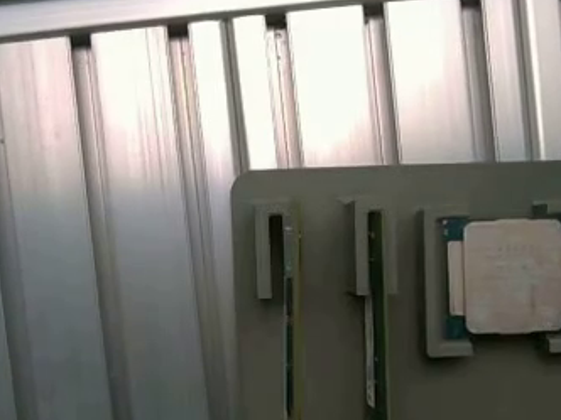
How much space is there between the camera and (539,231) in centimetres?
25.5

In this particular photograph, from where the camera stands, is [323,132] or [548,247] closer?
[548,247]

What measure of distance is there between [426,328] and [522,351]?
0.044 m

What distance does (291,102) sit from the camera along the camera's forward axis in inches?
11.01

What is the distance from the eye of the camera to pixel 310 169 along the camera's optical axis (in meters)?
0.270

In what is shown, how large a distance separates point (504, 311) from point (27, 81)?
21.0cm

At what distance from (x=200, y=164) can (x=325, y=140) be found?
0.052 m

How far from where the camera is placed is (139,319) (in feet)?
0.881

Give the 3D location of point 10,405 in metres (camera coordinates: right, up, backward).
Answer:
(-0.112, -0.081, -0.264)

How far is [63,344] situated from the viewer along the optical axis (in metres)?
0.266

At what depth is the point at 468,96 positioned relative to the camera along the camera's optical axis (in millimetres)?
281

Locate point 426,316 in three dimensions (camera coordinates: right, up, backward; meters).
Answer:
(0.056, -0.041, -0.254)

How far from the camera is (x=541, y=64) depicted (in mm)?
282

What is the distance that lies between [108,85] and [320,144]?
9.0cm

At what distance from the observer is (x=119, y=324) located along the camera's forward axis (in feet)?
0.880

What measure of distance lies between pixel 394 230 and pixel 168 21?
0.127 metres

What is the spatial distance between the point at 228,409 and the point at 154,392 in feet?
0.103

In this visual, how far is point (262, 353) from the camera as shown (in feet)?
0.856

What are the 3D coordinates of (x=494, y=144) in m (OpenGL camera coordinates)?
(0.087, 0.026, -0.280)

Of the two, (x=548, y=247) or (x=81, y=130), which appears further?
(x=81, y=130)
